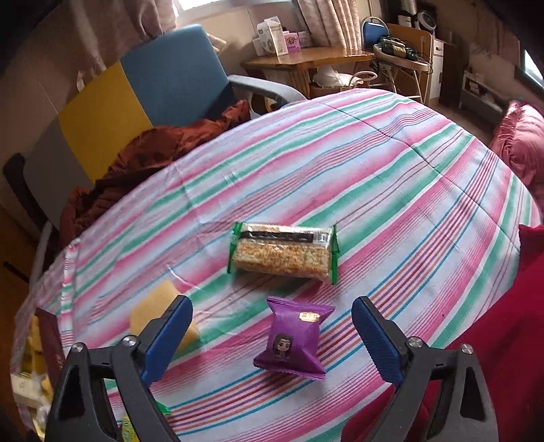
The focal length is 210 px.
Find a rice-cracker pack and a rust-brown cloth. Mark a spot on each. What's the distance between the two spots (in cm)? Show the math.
Rice-cracker pack: pixel (284, 253), depth ≈ 18.8 cm
Rust-brown cloth: pixel (150, 156), depth ≈ 42.6 cm
Offset in the image plane ≈ 37.5 cm
Depth offset = 42.6 − 18.8 = 23.8 cm
Total distance = √(offset in the image plane² + depth offset²) = √(37.5² + 23.8²) = 44.4 cm
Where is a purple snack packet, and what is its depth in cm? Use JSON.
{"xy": [294, 338], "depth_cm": 13.4}
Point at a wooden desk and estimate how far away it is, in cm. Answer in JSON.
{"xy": [306, 65], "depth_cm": 59.0}
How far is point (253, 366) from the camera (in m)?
0.156
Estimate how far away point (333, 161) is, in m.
0.269
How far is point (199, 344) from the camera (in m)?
0.175
